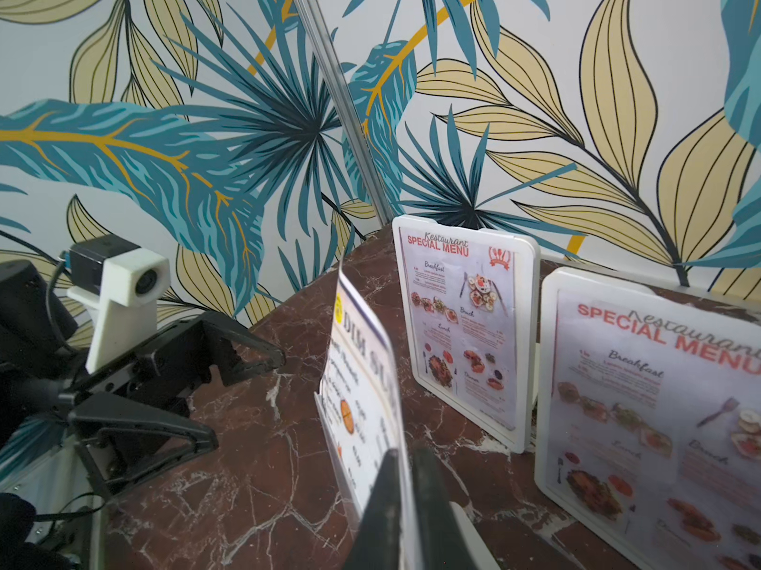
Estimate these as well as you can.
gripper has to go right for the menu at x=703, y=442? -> yes
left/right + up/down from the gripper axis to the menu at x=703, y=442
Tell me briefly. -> Go 6.5in right and 2.6in down.
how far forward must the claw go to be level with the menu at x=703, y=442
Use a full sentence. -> Depth-wise, along the approach, the menu at x=703, y=442 lies in front of the fingers by 2.4in.
